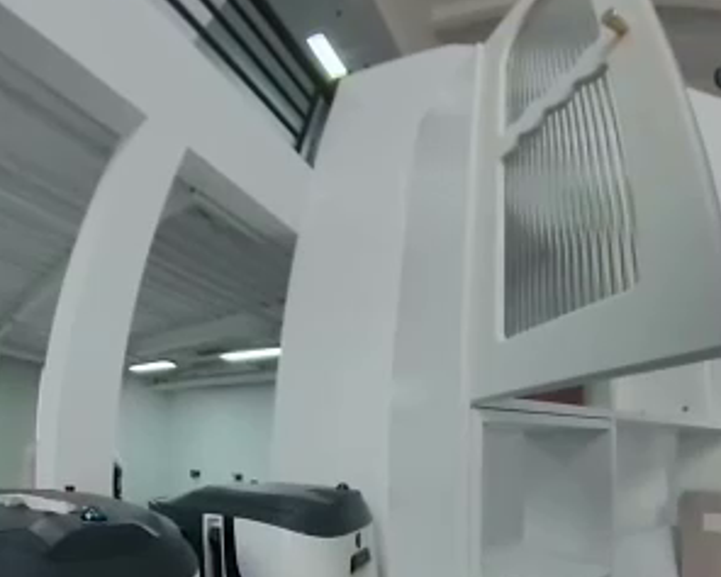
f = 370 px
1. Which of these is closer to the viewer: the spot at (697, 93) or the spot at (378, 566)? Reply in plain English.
Out of the spot at (697, 93) and the spot at (378, 566), closest to the camera is the spot at (378, 566).
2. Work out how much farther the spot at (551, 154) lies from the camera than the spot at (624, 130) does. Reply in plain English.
The camera's distance to the spot at (551, 154) is greater than its distance to the spot at (624, 130) by 10.4 cm.
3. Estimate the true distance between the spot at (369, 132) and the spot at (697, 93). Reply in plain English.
The direct distance between the spot at (369, 132) and the spot at (697, 93) works out to 179.8 cm.
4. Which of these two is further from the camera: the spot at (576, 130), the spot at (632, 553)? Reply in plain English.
Seen from the camera, of the spot at (576, 130) and the spot at (632, 553) the further one is the spot at (632, 553).
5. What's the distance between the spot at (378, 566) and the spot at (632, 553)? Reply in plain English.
The spot at (378, 566) and the spot at (632, 553) sit about 91.8 cm from each other.
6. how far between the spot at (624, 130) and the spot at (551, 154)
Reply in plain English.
The actual distance between the spot at (624, 130) and the spot at (551, 154) is close to 10.5 cm.
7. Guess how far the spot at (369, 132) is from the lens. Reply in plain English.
The z-distance from the camera to the spot at (369, 132) is 231.3 cm.
